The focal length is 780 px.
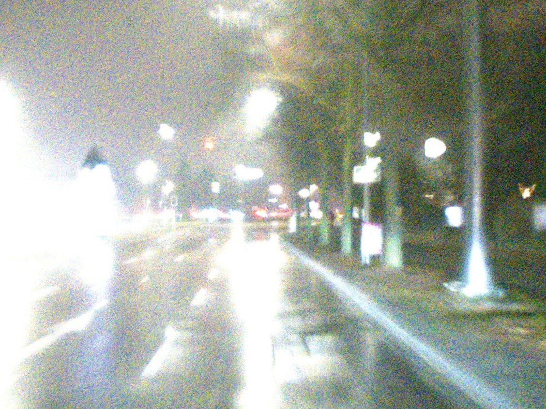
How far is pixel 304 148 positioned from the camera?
157 feet

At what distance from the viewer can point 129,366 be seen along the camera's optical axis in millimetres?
8214

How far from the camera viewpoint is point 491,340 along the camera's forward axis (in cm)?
882

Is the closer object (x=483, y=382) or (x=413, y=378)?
(x=483, y=382)

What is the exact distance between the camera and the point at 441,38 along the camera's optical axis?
20.3 meters

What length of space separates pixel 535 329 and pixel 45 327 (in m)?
6.47

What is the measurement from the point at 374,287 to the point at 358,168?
8255 mm

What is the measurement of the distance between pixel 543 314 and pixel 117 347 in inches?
246

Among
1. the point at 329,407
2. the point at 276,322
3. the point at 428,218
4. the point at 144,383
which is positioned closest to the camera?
the point at 329,407

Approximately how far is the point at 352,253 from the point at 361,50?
12038 millimetres

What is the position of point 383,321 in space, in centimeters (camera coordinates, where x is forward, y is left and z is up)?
(1181, -167, -169)

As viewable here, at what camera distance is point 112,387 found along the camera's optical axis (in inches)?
283

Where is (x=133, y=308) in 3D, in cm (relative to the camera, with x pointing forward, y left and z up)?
(1331, 238, -169)

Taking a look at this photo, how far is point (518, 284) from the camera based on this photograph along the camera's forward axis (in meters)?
16.0

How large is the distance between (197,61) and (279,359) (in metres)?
6.09

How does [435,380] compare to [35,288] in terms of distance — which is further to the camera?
[35,288]

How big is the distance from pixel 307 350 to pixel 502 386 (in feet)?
10.0

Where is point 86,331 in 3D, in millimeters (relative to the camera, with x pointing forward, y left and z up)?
(10485, 2505, -1628)

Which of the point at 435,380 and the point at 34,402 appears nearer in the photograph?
the point at 34,402

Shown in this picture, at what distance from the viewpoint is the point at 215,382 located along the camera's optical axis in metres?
7.63

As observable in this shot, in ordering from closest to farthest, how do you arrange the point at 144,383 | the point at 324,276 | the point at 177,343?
the point at 144,383 < the point at 177,343 < the point at 324,276

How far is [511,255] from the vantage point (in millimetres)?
26359

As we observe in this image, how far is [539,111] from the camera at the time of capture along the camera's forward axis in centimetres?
2763
